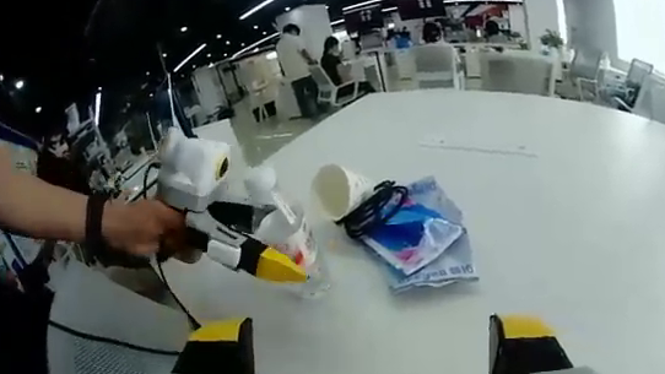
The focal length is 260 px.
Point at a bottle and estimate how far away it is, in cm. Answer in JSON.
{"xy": [284, 229], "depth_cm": 25.8}
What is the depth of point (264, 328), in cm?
28.7
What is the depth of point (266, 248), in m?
0.228
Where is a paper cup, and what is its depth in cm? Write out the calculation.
Pixel: (341, 189)
Opposite edges: (320, 168), (358, 205)
Apparent size = sqrt((358 - 320)**2 + (205 - 168)**2) = 53 px
True size ~ 7.5 cm
Distance from the camera = focal length * true size / apparent size = 260 * 7.5 / 53 = 36.8 cm
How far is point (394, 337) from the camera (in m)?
0.252
